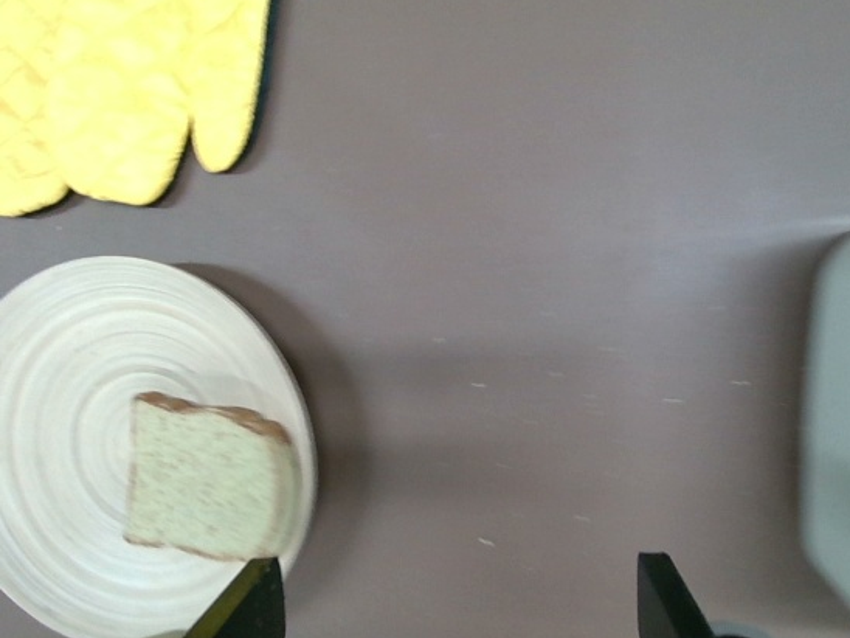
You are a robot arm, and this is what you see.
The horizontal and vertical correction to target the plate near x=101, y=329 is 11.5 inches left and 1.5 inches up.
The lateral move that lines the hand up with the bread is 8.0 inches left.
Only counting the approach direction, the plate is forward of the fingertip plane by 12.0 inches.
